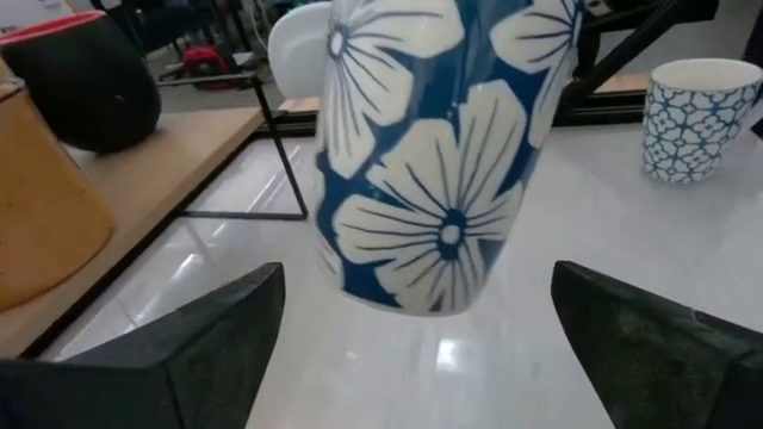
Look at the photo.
Input: Along the image's horizontal axis, which side of the jaws does the dark mug at 73,55 fall on?
[A] left
[B] right
Output: A
Input: Horizontally in the photo, is the path from the dark mug at 73,55 to the blue-flowered mug at 703,89 to the right or to the left?
[A] right
[B] left
Output: A
Input: Does a 50 centimeters forward stroke of the gripper carry the fingertips past the blue-flowered mug at 703,89?
[A] Yes
[B] No
Output: A
